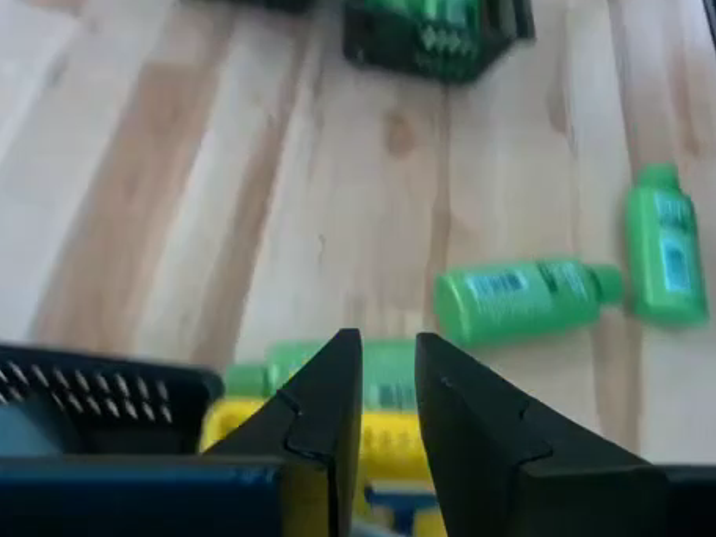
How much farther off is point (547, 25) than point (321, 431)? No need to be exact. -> About 0.32 metres.
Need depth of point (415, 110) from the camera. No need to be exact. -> About 0.32 metres.
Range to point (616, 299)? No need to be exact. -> About 0.27 metres.
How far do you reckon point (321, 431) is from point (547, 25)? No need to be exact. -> About 0.41 metres.
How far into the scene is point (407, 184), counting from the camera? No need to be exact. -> About 0.29 metres.
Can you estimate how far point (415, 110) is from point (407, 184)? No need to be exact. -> About 0.06 metres.
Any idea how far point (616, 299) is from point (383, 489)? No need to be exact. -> About 0.16 metres.
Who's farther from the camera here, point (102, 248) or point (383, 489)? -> Point (102, 248).
